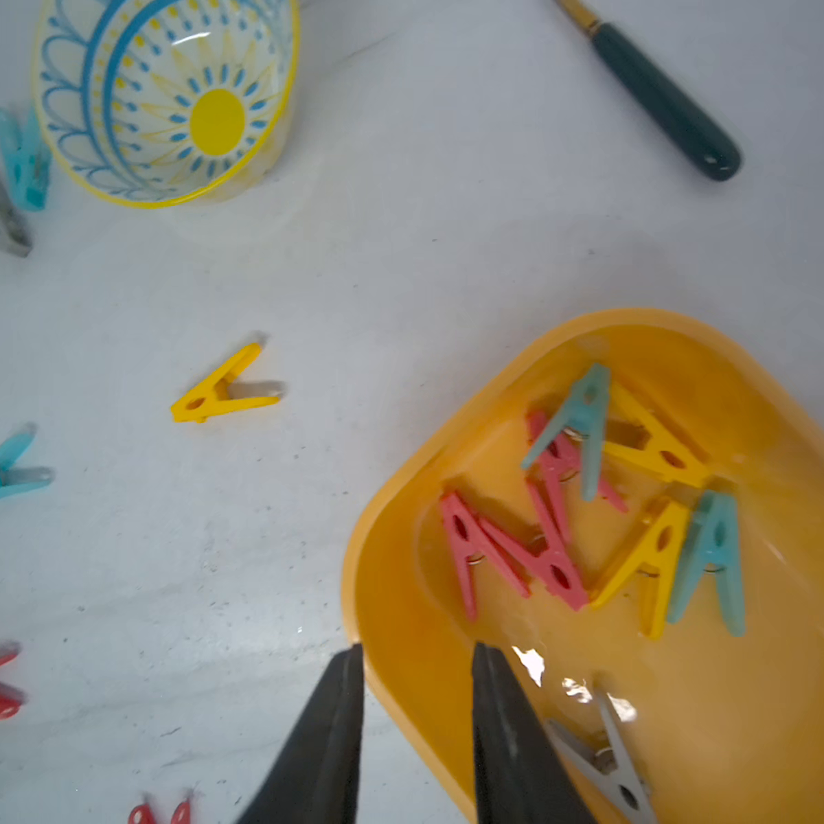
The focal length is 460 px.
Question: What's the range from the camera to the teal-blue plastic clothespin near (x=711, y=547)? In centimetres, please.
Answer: 19.2 cm.

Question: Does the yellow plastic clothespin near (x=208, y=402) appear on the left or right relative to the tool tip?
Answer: Left.

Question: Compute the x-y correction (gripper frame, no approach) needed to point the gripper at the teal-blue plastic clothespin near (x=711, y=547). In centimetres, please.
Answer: Right 12.0 cm, down 4.5 cm.

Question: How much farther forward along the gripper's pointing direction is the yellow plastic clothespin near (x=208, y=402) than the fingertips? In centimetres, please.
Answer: 15.0 cm.

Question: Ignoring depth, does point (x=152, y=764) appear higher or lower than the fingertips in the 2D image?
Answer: Lower.

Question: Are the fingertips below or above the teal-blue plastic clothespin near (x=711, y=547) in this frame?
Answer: Below.

